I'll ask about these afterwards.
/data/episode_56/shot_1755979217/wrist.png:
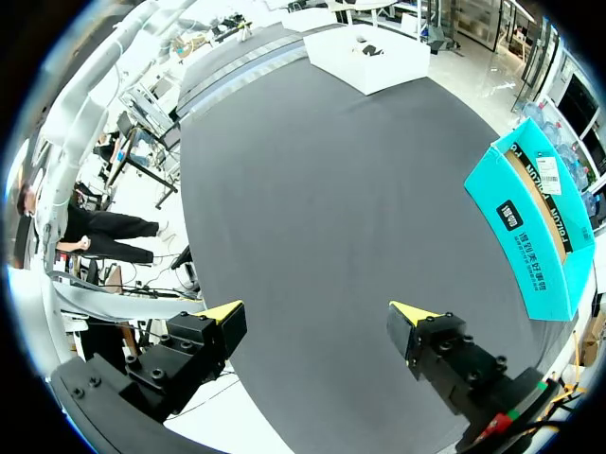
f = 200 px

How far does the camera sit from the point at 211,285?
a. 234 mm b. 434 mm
b

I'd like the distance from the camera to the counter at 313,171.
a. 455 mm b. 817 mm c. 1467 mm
a

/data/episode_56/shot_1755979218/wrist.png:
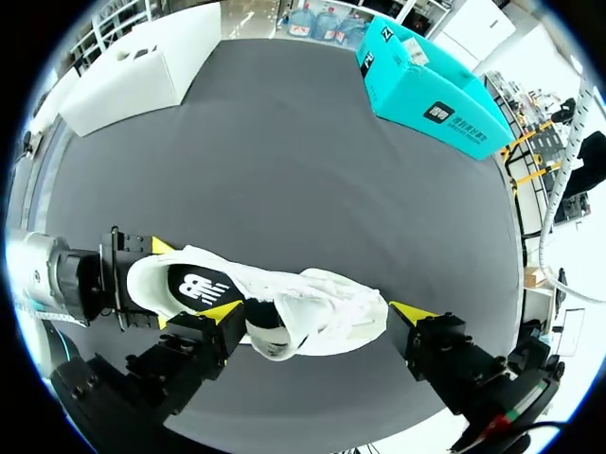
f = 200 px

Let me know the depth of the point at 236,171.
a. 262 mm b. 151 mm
a

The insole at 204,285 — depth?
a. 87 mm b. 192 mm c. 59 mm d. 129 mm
b

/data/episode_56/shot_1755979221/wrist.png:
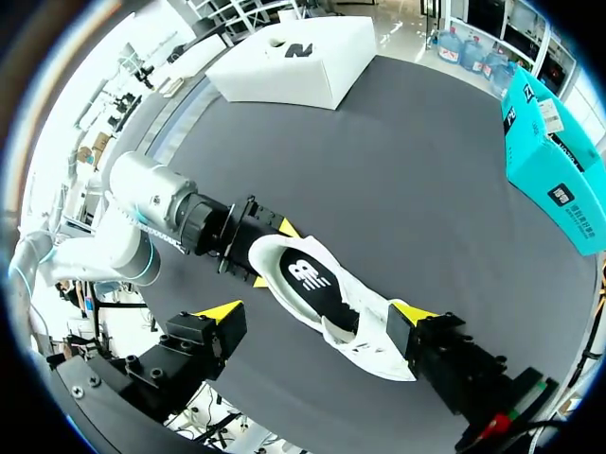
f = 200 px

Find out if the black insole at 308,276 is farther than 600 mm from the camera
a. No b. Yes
a

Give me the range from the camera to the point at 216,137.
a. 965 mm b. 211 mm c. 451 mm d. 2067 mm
c

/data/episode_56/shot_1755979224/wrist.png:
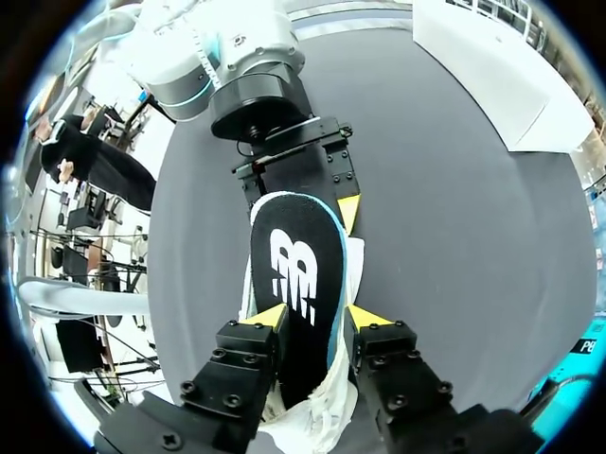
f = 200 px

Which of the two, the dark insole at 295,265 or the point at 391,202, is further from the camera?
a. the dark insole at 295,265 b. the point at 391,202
b

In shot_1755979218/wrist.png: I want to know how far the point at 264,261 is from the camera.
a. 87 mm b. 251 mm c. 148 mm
b

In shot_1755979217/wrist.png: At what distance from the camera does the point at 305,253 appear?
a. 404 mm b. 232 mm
a

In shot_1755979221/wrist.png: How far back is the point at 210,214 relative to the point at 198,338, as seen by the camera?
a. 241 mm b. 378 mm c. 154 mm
c

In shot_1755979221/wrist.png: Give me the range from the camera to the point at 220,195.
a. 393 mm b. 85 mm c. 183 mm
a

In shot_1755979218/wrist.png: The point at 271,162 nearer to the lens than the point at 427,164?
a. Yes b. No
a

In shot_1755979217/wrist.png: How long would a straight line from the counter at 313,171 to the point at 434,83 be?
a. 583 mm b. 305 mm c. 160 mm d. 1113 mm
a

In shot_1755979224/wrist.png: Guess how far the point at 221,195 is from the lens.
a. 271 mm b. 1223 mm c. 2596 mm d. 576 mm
a

